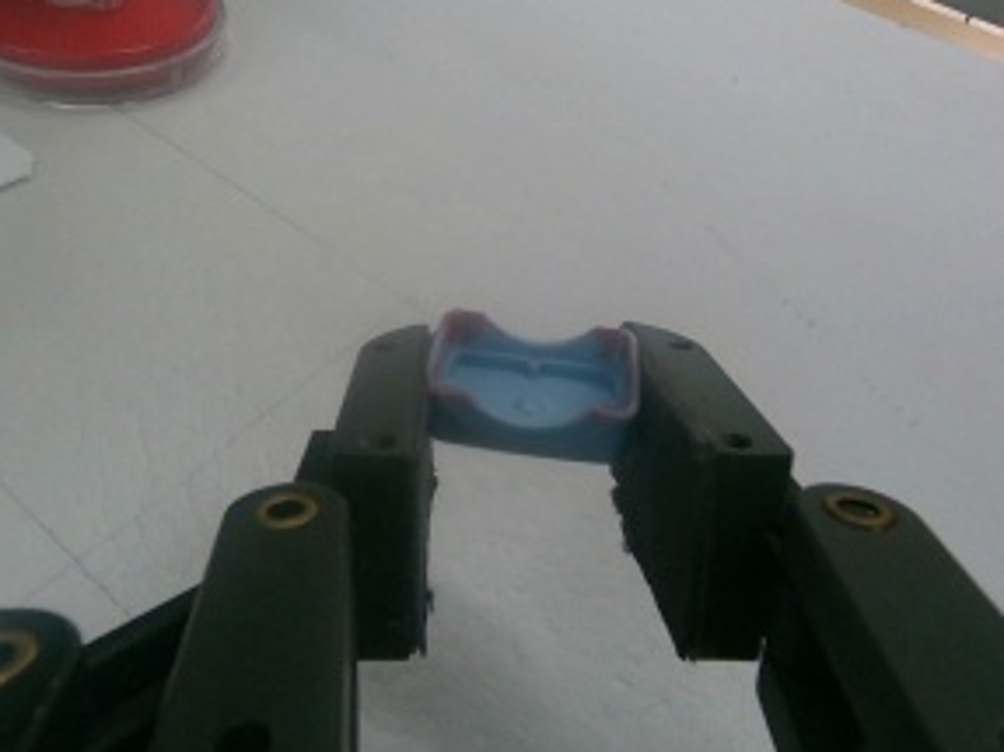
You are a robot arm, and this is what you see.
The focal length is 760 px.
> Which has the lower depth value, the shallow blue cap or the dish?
shallow blue cap
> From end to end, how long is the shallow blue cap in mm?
23
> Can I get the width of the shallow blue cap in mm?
13
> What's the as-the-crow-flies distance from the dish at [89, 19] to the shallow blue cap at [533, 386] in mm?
218
